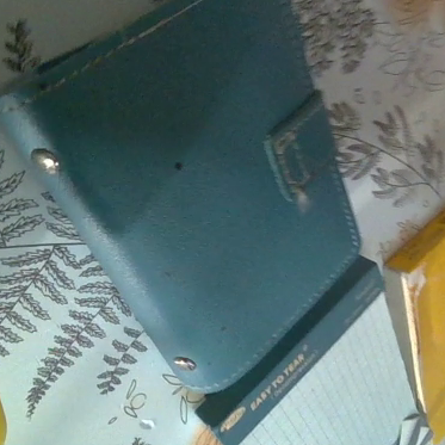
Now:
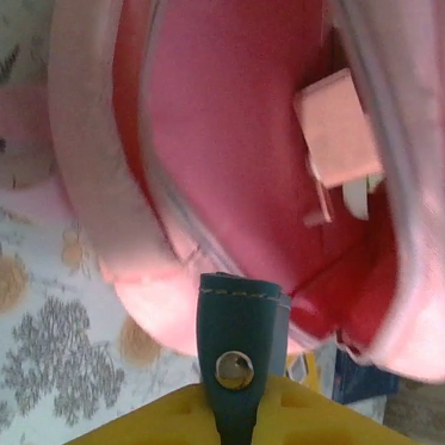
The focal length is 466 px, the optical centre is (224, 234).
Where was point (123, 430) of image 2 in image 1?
on the gripper
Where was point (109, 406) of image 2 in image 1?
[347, 70]
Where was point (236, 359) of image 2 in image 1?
moved
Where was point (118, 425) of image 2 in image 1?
on the gripper
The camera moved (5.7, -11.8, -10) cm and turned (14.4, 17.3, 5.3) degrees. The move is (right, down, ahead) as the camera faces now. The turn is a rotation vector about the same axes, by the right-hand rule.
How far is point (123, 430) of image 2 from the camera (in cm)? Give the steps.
Same point in image 1: it moves with the camera, so can't triangulate
Depth ≈ 7.2 cm
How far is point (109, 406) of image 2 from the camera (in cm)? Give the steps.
Same point in image 1: (347, 70)
Lens distortion: small
Corrected for the turn = (347, 70) rotated by (-14.4, -17.3, -5.3) degrees = (191, 193)
Parallax in y = 193 - 406 = -213 px
Pixels from centre = 193 - 234 = -41 px
Depth = (focal length · move down - pixels from centre · move ahead) / parallax = (466 · (-11.8) - (-41) · (-10)) / (-213) = (-5498.8 - 410) / (-213) = -5908.8 / (-213) = 27.7 cm
